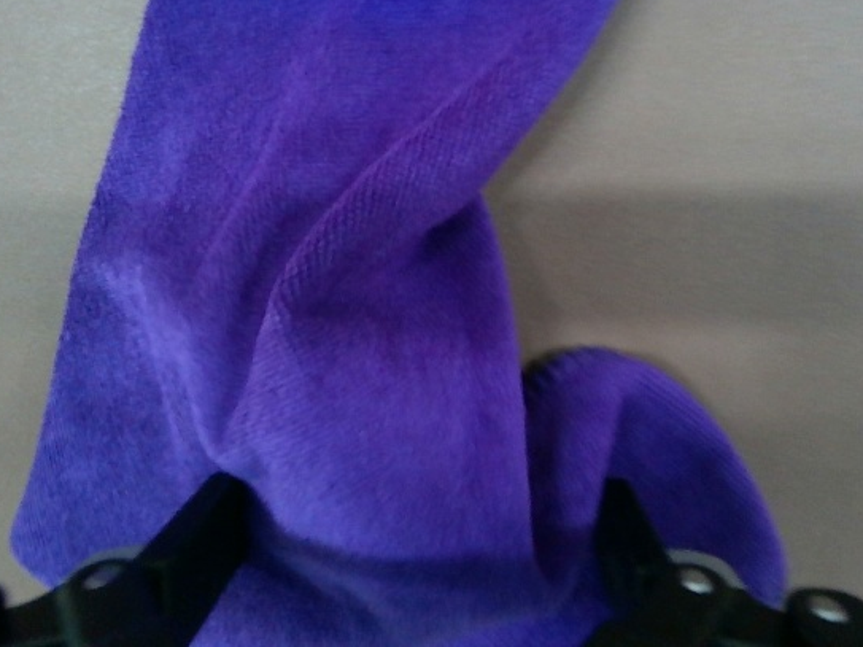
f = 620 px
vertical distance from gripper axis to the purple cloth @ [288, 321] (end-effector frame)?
Should be 55 mm up.

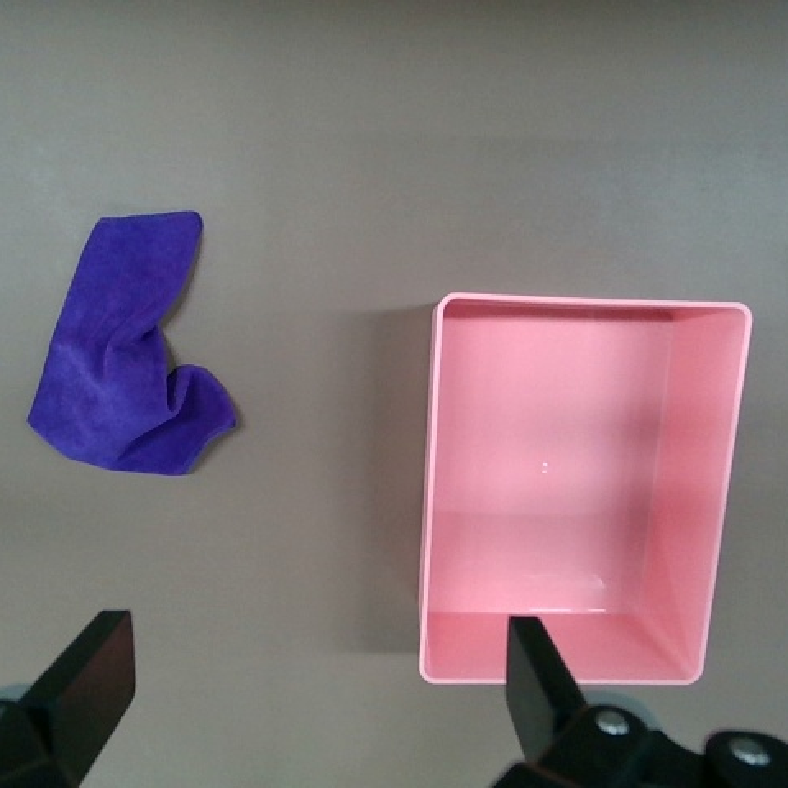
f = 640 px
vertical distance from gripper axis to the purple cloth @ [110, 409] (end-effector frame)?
Should be 3 mm up.

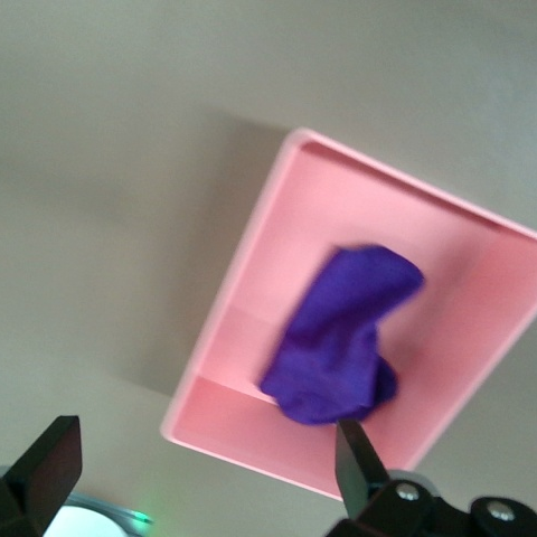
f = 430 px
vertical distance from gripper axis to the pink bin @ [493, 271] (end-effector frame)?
Should be 30 mm up.

